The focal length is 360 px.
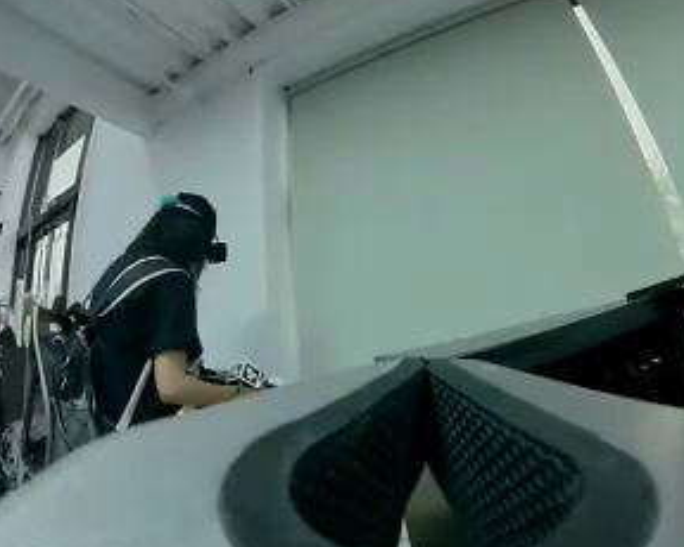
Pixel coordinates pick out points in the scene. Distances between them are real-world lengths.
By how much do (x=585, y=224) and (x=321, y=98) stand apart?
1527mm

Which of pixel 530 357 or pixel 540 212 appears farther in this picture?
pixel 540 212

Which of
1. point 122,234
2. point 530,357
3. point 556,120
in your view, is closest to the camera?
point 530,357

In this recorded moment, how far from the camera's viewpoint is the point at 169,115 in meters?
2.290

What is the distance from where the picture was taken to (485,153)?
4.595ft

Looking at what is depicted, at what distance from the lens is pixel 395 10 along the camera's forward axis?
4.889ft

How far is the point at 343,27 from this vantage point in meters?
1.599

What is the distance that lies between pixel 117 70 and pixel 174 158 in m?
0.745

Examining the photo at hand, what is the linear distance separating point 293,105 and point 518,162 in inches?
53.36

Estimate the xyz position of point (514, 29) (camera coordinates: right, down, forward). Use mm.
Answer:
(818, -1173, 1340)

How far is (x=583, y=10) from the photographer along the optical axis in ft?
3.793

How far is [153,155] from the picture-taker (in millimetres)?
2332

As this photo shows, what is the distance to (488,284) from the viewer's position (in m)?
1.378

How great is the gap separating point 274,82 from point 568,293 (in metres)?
1.941

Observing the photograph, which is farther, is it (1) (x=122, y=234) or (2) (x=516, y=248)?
(1) (x=122, y=234)

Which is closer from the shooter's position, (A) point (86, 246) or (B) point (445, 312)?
(B) point (445, 312)

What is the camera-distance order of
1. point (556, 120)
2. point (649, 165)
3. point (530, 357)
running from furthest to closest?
point (556, 120) > point (649, 165) > point (530, 357)

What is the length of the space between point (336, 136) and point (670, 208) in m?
1.606

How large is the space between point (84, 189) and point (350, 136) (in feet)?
8.310

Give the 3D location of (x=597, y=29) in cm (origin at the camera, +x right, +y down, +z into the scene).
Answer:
(116.1, -108.9, 112.4)

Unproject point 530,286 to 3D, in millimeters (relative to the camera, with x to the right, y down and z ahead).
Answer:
(727, 76, 1294)

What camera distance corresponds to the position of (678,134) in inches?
38.11

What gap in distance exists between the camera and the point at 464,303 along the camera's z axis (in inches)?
56.00
